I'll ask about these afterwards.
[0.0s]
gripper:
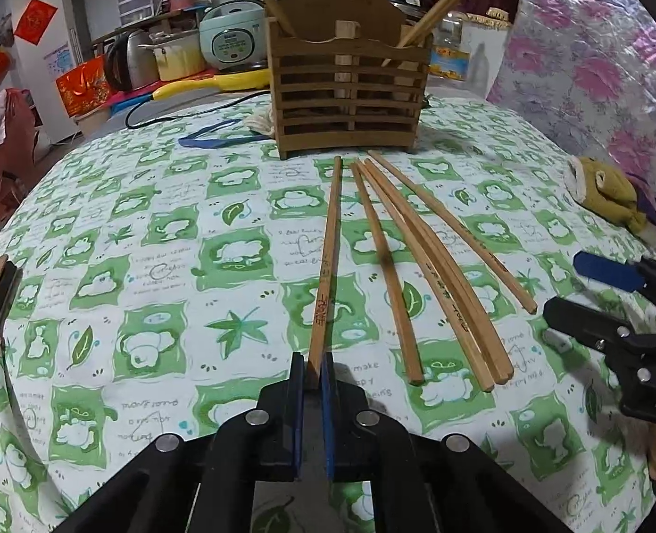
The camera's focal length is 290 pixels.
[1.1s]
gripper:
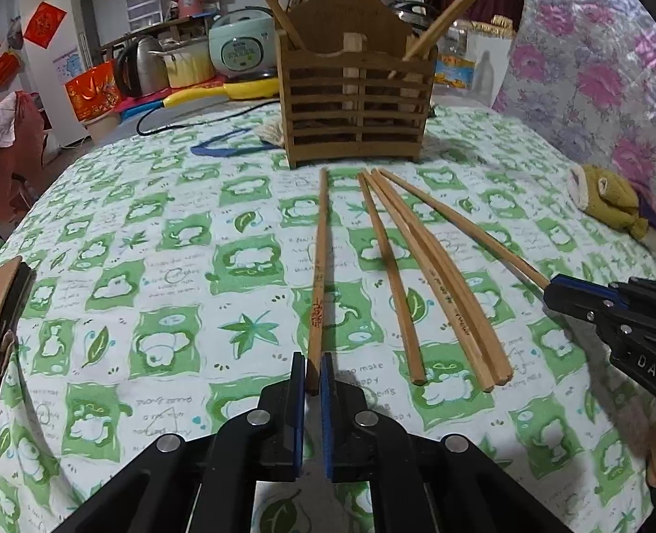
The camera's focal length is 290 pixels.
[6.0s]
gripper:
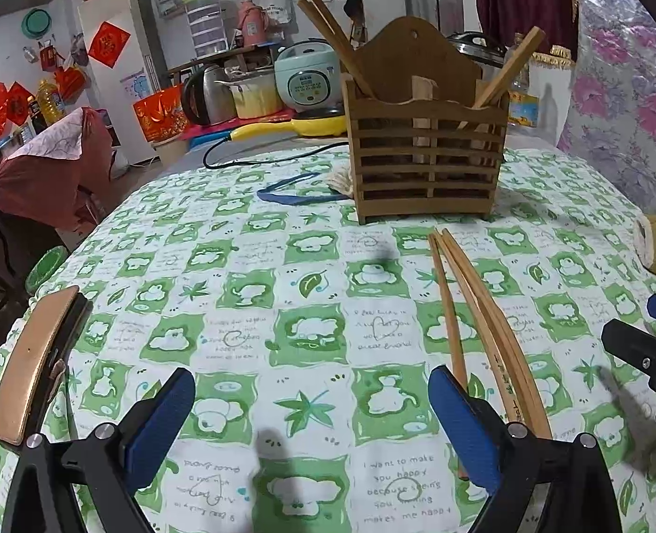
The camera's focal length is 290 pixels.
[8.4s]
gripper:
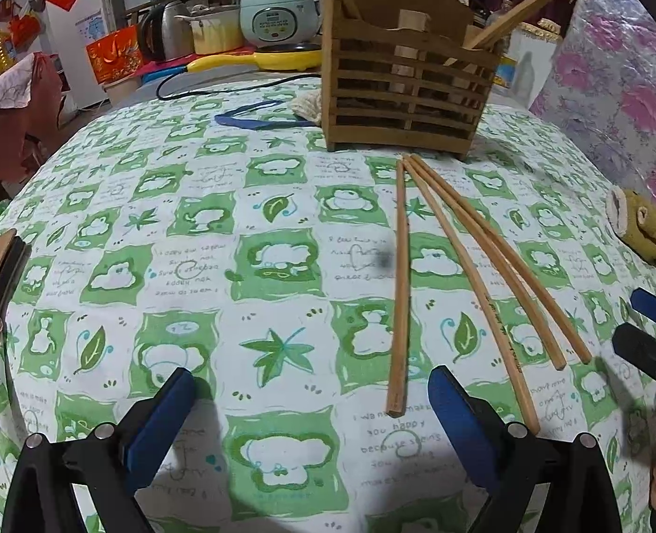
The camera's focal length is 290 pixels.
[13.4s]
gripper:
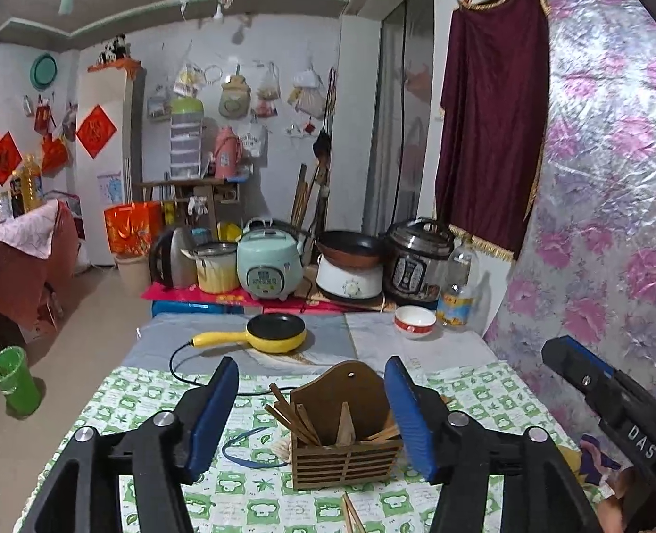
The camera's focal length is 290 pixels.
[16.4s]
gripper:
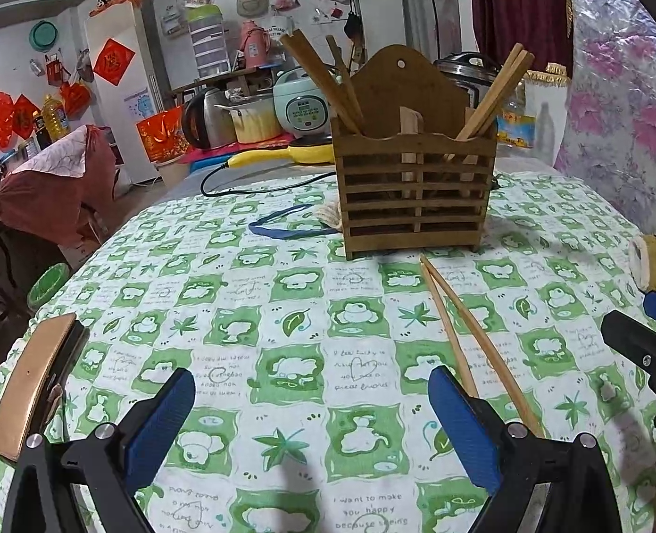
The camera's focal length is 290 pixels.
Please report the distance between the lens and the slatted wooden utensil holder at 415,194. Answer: 0.243 meters.
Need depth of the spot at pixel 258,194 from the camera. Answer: 0.461 meters.
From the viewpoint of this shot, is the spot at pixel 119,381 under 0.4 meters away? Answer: Yes.
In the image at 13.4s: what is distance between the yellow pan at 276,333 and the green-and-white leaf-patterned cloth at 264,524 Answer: 0.463 meters.
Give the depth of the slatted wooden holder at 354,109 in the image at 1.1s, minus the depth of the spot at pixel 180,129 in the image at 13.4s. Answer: -1.445 meters.
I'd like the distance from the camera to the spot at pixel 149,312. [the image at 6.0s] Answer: 0.199 meters.
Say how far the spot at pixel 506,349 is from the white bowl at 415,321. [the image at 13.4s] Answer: 0.306 meters.
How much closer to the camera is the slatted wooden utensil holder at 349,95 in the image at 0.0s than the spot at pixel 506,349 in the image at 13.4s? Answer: 0.490 meters.
